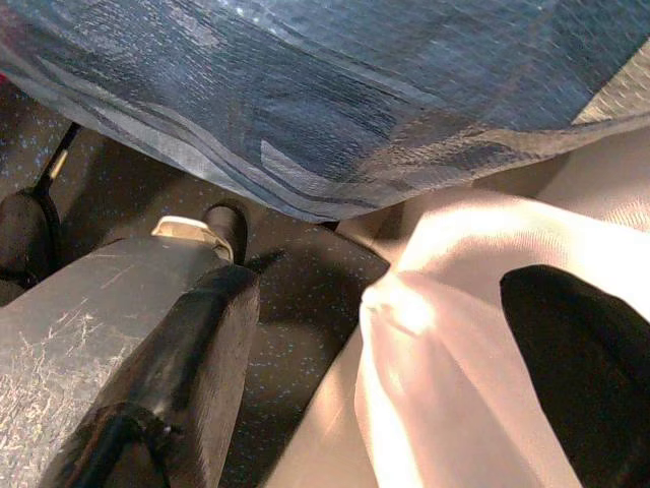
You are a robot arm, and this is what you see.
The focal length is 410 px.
### 1000 mm — is the speckled dark floor located at (306, 295) closer than that to the camera?
a: No b: Yes
b

### From where the camera sits, does the surface at (423, 21) lie nearer than the surface at (302, 104)?
a: No b: Yes
b

### So which is further, the surface at (83, 38) or the surface at (254, 53)?
a: the surface at (254, 53) b: the surface at (83, 38)
b

### Work out how far the surface at (500, 58) is from the camera's viewpoint.
a: 90 mm b: 60 mm
a

